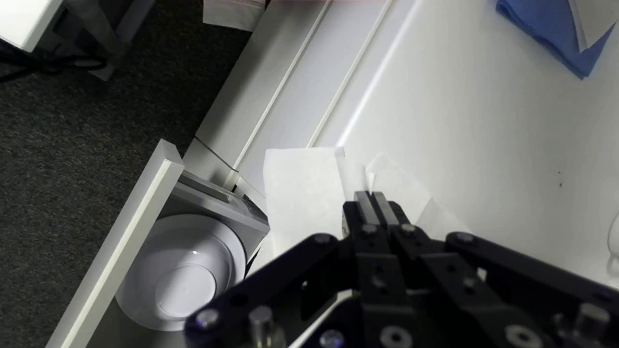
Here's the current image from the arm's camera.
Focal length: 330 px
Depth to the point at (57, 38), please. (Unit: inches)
About 28.8 in from the camera.
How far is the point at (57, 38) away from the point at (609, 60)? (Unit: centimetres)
Around 98.8 cm, point to point.
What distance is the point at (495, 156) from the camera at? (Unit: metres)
The point at (495, 156) sits about 0.359 m away.
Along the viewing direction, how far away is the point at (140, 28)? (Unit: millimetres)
The camera is 964 mm from the point at (140, 28).
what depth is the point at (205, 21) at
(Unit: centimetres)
The depth is 103.1 cm.
